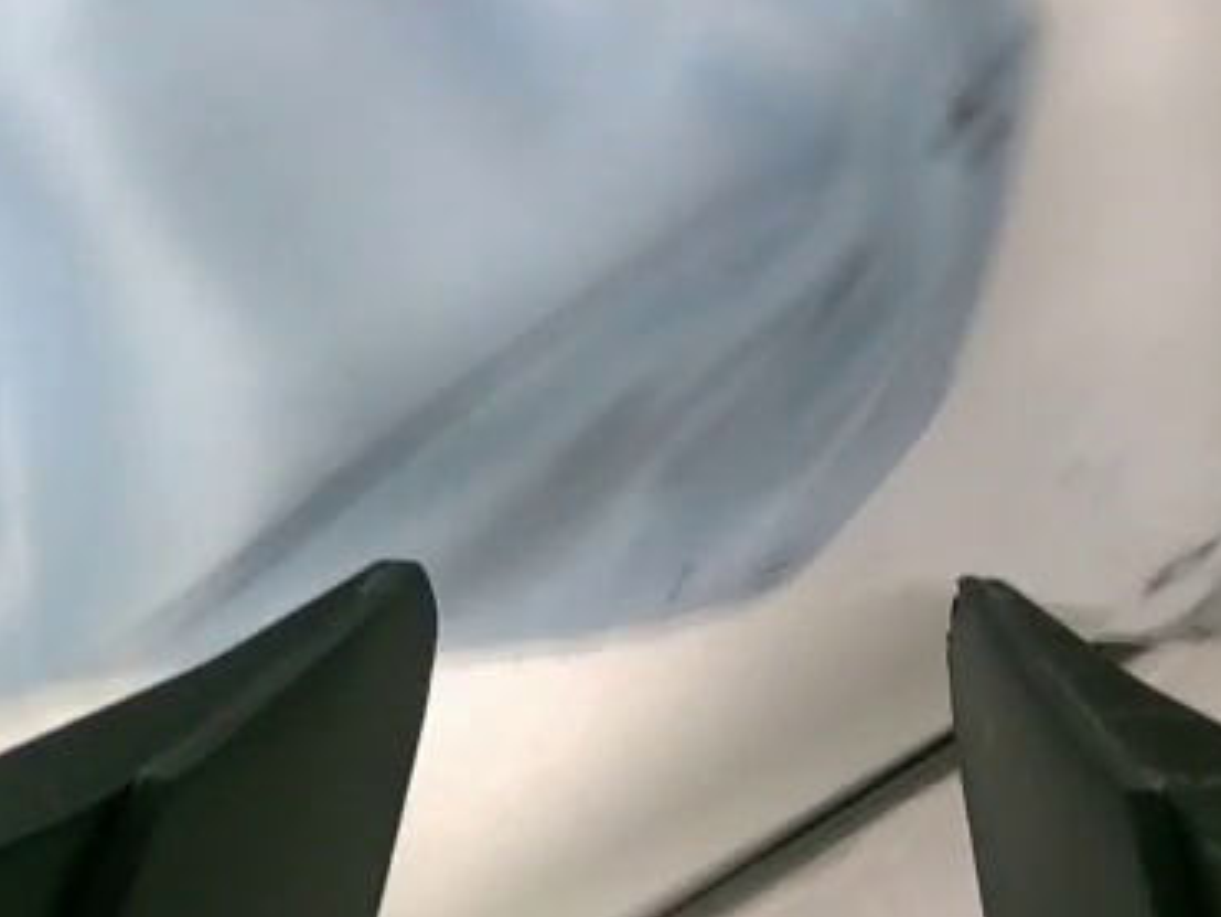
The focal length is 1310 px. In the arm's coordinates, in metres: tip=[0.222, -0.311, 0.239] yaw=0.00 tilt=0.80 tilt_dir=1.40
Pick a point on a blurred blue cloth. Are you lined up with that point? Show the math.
Blurred blue cloth: at (272, 74)
Going straight down, the gripper lands at: (629, 510)
Gap right in the picture ≈ -0.051 m
Gap up in the picture ≈ 0.065 m
Picture right, in the arm's axes = (cos(yaw), sin(yaw)) = (cos(0.00), sin(0.00)) = (1.000, 0.000)
Picture up, in the arm's axes = (-sin(yaw), cos(yaw)) = (0.000, 1.000)
Move = gap right × picture right + gap up × picture up = -0.051 × (1.000, 0.000) + 0.065 × (0.000, 1.000) = (-0.051, 0.065) m
New position = tip + move = (0.222, -0.311) + (-0.051, 0.065) = (0.171, -0.246) m
Length of the move = √((-0.051)² + 0.065²) = 0.083 m
Lined up (within 0.02 m)? 0.083 ≥ 0.02, so no
